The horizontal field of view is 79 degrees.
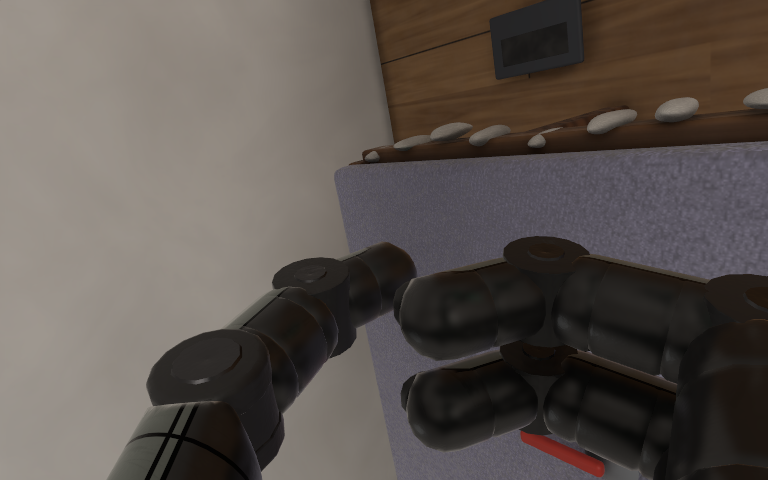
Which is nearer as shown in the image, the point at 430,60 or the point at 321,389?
the point at 430,60

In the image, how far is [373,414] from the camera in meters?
1.59

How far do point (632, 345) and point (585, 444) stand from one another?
2.6cm

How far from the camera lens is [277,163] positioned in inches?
50.29

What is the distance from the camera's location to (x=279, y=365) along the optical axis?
3.43 inches

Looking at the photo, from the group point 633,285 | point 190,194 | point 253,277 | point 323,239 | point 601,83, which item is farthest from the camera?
point 323,239

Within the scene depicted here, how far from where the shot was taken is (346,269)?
11.1 cm

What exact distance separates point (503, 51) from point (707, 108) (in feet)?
1.44

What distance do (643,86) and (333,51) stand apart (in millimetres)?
829

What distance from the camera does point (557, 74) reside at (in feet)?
3.50

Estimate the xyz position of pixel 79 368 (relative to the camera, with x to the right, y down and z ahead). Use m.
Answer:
(-0.664, 0.280, 1.014)

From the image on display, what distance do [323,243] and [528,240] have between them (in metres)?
1.32

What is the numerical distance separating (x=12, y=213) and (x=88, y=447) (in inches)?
21.06

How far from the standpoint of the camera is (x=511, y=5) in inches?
43.26

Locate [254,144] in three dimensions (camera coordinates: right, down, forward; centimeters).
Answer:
(-34.2, -25.2, 122.9)

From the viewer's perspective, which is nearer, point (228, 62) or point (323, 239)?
point (228, 62)

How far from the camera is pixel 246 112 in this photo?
3.962 feet

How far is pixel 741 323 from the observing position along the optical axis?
64 mm

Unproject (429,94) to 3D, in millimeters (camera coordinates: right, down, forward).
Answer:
(134, -428, 1369)

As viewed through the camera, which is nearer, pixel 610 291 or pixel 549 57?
pixel 610 291

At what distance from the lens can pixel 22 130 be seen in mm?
916

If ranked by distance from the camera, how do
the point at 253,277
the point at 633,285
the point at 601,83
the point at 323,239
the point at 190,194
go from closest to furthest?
the point at 633,285 → the point at 601,83 → the point at 190,194 → the point at 253,277 → the point at 323,239
